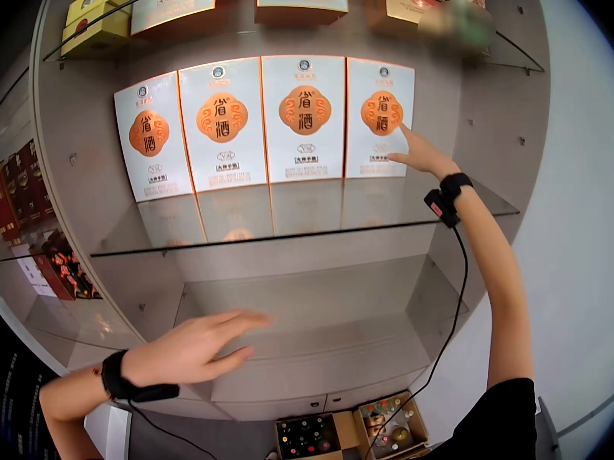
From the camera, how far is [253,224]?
22.81 inches

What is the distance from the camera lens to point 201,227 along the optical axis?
55.4cm

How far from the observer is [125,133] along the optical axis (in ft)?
1.27

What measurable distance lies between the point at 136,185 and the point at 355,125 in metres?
0.54

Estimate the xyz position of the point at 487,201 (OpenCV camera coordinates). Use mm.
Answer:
(542, -89, 551)

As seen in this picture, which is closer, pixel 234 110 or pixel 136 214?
pixel 234 110

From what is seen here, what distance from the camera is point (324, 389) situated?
0.81m

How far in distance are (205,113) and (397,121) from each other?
43.2 cm

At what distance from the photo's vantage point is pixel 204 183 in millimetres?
497

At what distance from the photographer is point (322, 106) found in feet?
1.47

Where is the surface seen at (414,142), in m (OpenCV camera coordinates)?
(0.188, -0.154, 0.364)

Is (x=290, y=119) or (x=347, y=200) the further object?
(x=347, y=200)

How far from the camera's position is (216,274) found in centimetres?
74.1

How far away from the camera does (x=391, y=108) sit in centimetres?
47.2

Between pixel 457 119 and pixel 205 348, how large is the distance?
0.91 metres

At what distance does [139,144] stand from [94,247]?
248 millimetres

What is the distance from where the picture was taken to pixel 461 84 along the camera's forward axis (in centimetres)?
55.2

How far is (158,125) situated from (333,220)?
48.9 centimetres

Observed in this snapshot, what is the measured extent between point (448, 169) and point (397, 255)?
639 mm

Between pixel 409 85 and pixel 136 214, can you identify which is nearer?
pixel 409 85

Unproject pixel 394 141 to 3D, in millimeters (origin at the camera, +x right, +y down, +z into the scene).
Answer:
(212, -215, 519)
